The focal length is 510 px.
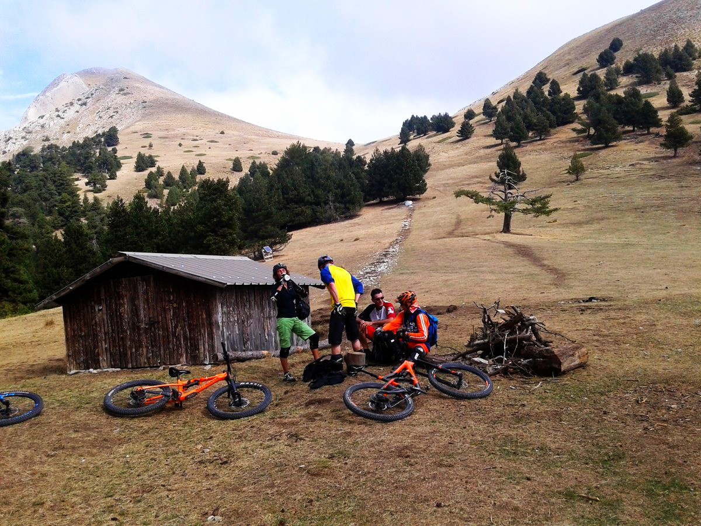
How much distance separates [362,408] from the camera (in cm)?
759

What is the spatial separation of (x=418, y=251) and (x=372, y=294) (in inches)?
865

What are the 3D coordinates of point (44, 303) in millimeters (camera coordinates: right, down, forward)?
(-8012, 1062, 13344)

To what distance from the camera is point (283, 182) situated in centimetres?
5956

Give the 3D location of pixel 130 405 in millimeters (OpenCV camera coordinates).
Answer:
(-3429, 2218, 7957)

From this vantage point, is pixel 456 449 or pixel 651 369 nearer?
pixel 456 449

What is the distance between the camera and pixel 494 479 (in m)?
5.22

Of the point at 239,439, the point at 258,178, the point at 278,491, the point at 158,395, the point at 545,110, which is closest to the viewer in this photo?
the point at 278,491

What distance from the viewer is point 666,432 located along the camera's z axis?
6.21 metres

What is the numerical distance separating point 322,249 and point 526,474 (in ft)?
117

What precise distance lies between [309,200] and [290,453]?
5186 cm

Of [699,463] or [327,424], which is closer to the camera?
[699,463]

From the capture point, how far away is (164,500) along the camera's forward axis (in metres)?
5.15

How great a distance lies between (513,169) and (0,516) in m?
52.0

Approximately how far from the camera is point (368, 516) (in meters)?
4.62

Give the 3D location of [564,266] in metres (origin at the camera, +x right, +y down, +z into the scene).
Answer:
(10.03, 0.18, 23.98)

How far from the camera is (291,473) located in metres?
5.61

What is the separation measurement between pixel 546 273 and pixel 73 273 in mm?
34210

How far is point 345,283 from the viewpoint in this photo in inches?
365

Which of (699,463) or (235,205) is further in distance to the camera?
(235,205)

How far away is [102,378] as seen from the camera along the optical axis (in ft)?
38.0

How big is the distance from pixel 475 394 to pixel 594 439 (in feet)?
6.45

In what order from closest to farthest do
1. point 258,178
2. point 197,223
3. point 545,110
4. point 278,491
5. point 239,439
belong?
point 278,491 → point 239,439 → point 197,223 → point 258,178 → point 545,110
